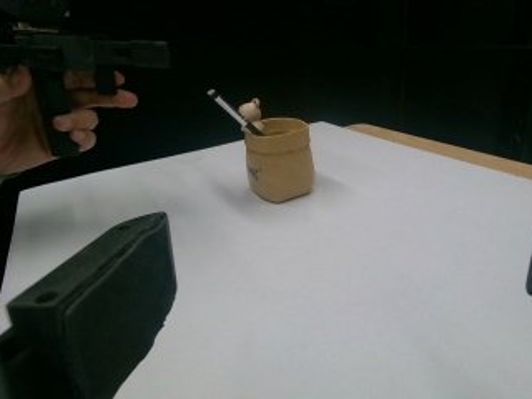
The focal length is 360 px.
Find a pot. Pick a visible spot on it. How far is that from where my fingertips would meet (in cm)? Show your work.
Where the fingertips would meet: at (345, 227), depth ≈ 11.2 cm
Pot: at (278, 157), depth ≈ 37.8 cm
Ahead = object depth - fingertip depth = 37.8 - 11.2 = 26.6 cm
Right of the fingertips ≈ -4.8 cm
Down from the fingertips ≈ -5.4 cm
Total distance = sqrt(ahead^2 + right^2 + down^2) = sqrt(26.6^2 + (-4.8)^2 + (-5.4)^2) = 27.6 cm
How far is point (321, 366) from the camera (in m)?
0.20
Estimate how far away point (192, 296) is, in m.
0.27
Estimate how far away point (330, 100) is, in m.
1.35
